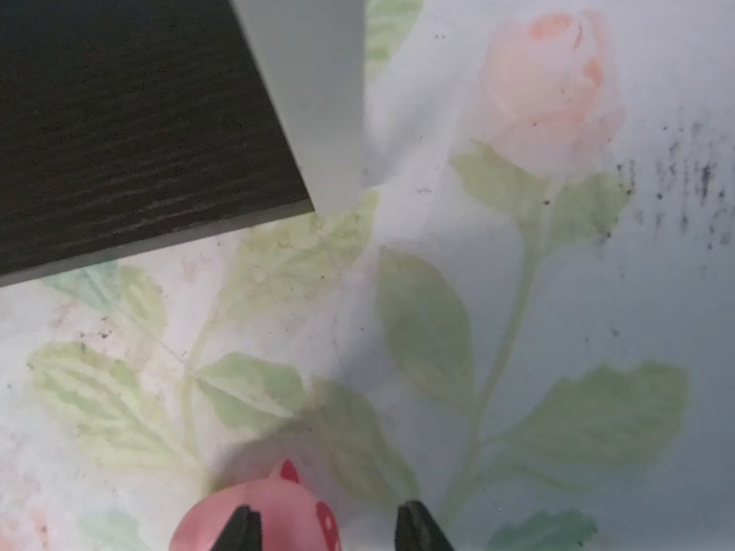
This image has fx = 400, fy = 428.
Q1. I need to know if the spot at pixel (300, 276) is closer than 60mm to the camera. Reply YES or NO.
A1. NO.

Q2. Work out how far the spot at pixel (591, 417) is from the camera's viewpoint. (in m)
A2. 0.128m.

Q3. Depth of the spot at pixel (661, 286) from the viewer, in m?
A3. 0.132m.

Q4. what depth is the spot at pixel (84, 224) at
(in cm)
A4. 11.4cm.

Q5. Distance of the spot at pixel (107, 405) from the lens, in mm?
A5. 119mm.

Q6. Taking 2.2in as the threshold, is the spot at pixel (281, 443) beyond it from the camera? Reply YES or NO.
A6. YES.

